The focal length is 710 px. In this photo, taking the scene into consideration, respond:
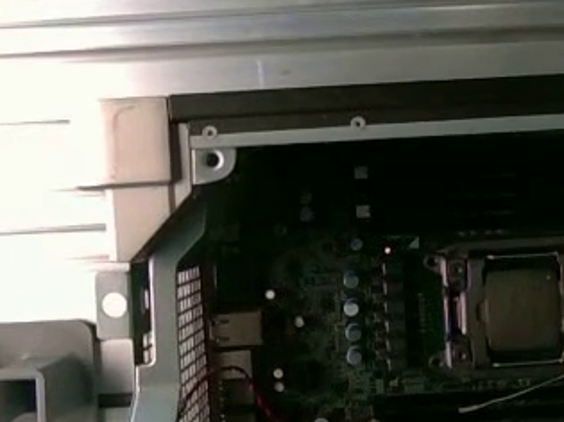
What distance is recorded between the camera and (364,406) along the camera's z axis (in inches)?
15.07

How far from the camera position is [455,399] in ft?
1.231

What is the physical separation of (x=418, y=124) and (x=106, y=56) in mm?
250

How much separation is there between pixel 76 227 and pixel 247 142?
0.716 feet

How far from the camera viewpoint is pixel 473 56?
1.307 feet

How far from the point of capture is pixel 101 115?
0.820ft

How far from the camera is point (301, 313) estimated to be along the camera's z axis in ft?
1.273

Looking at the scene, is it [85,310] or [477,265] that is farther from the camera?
[85,310]

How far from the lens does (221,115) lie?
9.58 inches

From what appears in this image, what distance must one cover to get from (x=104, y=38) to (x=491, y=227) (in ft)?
0.810

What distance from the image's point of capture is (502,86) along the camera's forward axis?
0.229 m

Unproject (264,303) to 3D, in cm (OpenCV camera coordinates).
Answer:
(-0.9, 5.0, 38.8)

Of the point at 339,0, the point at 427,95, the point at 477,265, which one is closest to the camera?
the point at 427,95

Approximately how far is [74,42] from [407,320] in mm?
250

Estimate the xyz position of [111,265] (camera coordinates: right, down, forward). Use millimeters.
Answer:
(-60, 20, 264)

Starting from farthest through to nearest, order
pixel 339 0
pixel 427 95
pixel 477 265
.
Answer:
pixel 339 0 → pixel 477 265 → pixel 427 95

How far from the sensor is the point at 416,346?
38.0 centimetres

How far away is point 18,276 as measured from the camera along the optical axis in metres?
0.434

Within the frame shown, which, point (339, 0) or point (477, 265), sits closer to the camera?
point (477, 265)

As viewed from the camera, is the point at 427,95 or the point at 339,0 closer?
the point at 427,95

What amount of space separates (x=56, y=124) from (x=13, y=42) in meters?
0.054

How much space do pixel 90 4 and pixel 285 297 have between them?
20.5 centimetres

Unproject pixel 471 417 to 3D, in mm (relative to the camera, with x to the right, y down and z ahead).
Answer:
(103, 113, 374)
